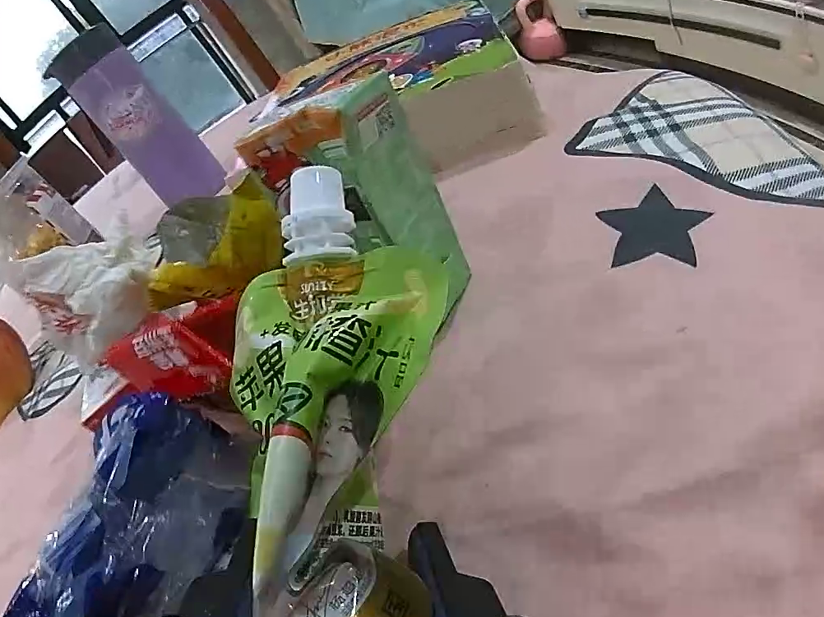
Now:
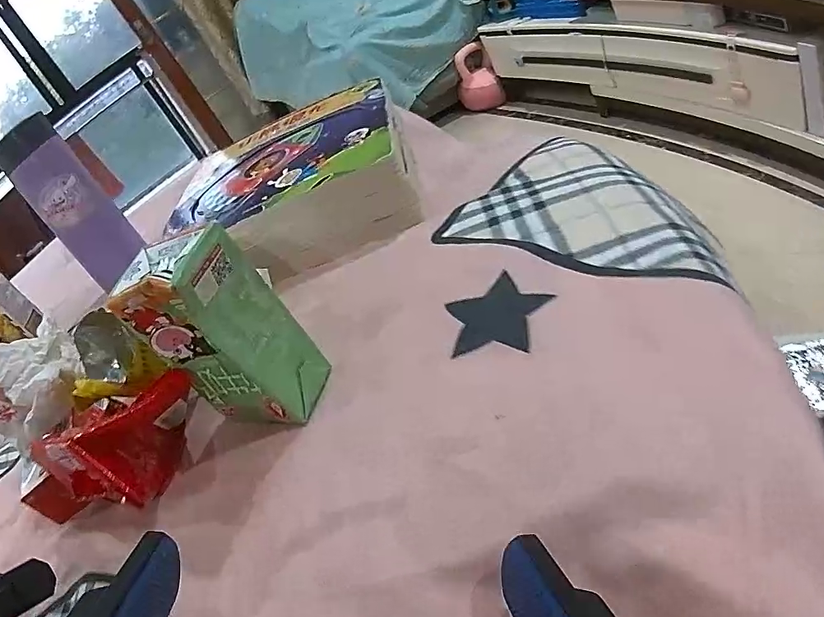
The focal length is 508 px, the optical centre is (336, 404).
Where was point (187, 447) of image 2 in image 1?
hidden
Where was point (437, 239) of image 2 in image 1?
[572, 150]
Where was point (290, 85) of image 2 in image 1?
[346, 29]
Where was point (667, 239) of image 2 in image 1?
[810, 172]
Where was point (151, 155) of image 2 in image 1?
[197, 100]
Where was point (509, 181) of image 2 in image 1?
[634, 103]
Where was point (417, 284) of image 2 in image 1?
[558, 192]
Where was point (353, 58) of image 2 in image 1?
[412, 2]
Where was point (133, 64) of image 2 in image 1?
[179, 9]
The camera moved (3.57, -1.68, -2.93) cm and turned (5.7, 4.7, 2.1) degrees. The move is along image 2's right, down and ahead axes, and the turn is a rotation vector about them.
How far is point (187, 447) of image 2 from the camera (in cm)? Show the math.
Match in image 1: hidden, so can't triangulate
Depth: about 23.4 cm
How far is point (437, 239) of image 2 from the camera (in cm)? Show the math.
Match in image 1: (572, 150)
Lens distortion: too large to triangulate
Depth: about 24.1 cm
